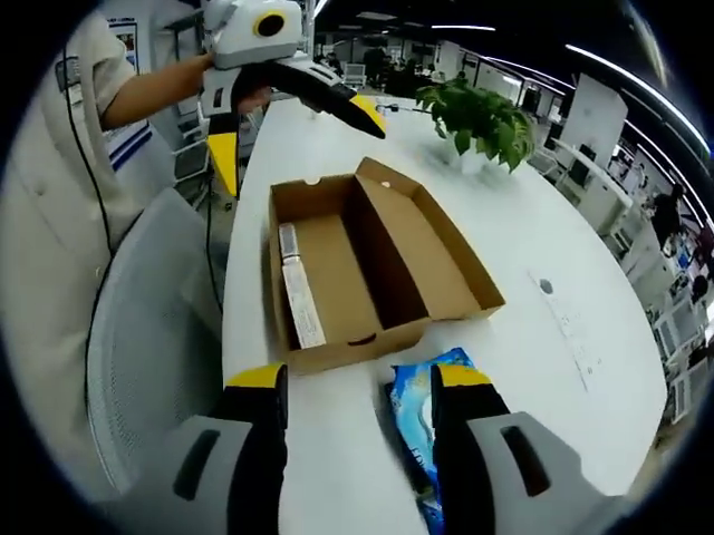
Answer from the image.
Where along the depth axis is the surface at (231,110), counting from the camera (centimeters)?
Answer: 12.9 centimeters
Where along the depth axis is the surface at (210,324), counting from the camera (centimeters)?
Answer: 31.0 centimeters
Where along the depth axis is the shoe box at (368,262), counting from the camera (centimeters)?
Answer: 38.2 centimeters
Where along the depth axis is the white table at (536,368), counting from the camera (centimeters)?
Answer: 26.9 centimeters
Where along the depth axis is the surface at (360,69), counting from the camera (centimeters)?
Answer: 390.7 centimeters
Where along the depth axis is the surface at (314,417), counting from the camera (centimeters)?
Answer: 23.2 centimeters
